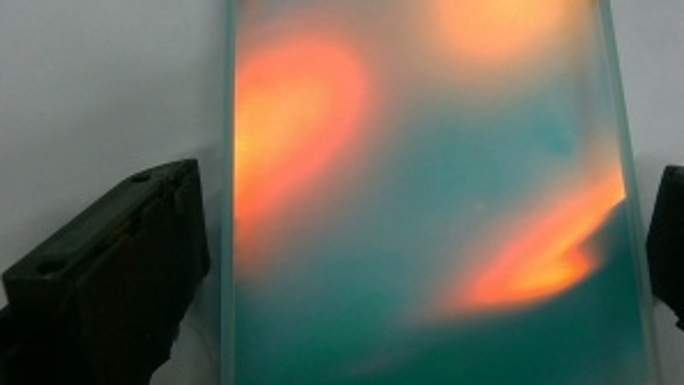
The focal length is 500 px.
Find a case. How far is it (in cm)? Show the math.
Location: (427, 180)
Opposite edges: (224, 170), (632, 170)
Size in the image = 632 - 224 = 408 px
Real size ≈ 7.9 cm
Depth = focal length * real size / size in the image = 500 * 7.9 / 408 = 9.7 cm
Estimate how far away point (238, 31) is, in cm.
10.3
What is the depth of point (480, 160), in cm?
9.8
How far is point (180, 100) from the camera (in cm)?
10.0
